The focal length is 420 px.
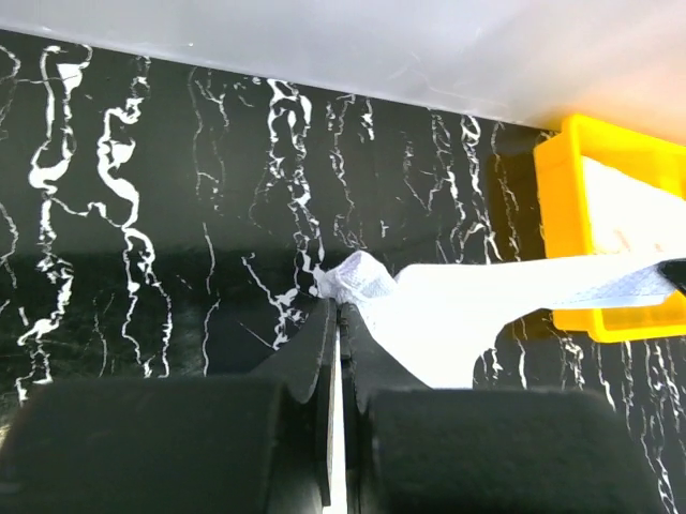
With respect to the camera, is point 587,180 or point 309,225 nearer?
point 309,225

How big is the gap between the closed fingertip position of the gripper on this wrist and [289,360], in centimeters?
5.9

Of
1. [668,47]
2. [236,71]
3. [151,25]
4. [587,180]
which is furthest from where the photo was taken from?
[587,180]

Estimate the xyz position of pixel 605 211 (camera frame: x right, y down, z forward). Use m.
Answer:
(0.317, -0.060, 0.504)

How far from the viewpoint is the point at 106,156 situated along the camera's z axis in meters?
0.29

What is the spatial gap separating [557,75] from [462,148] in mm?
110

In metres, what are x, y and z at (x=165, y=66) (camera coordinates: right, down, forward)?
(-0.139, -0.150, 0.321)

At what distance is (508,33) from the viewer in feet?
1.09

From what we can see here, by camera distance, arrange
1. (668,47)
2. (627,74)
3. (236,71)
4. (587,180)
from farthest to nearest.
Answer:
(587,180), (627,74), (668,47), (236,71)

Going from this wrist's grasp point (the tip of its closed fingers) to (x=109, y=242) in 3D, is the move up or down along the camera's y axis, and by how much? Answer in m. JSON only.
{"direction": "up", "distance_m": 0.032}

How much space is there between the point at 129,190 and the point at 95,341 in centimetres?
10.6

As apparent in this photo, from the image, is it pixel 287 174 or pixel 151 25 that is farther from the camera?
pixel 287 174

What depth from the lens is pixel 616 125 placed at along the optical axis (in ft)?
1.74

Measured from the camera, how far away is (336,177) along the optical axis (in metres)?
0.38

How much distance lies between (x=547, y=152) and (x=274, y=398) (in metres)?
0.52

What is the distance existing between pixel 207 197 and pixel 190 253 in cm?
4.6

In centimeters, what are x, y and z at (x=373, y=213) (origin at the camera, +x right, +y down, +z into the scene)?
(2.7, -4.4, 38.7)

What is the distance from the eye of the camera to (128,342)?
281mm

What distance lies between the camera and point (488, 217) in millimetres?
454

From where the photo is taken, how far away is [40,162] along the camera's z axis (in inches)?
10.78

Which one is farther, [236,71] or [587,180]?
[587,180]

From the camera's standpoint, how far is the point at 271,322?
32.8 centimetres

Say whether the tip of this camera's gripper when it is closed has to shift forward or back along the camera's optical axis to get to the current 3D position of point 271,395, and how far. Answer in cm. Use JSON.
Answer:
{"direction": "back", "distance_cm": 11.0}

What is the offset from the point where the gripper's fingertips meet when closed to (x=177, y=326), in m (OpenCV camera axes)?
(-0.117, 0.027, 0.148)

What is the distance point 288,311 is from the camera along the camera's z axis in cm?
33.6

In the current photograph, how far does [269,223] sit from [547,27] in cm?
26.9

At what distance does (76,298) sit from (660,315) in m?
0.61
